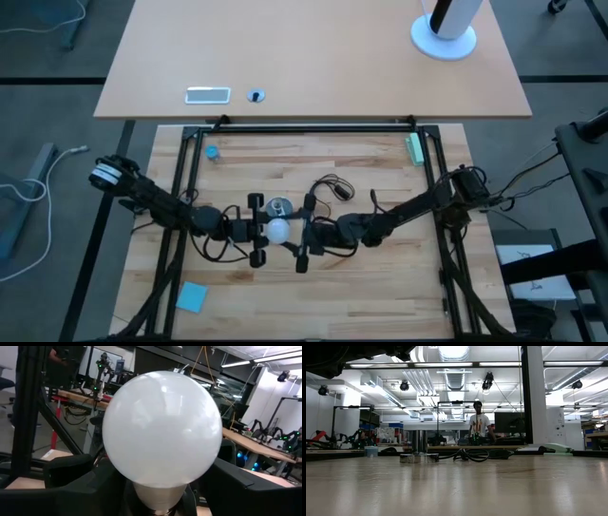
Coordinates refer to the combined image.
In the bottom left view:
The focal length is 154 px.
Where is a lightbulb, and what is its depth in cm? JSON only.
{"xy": [162, 428], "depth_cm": 5.8}
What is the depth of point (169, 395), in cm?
6.0
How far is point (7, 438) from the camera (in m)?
1.87
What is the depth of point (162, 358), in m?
4.36
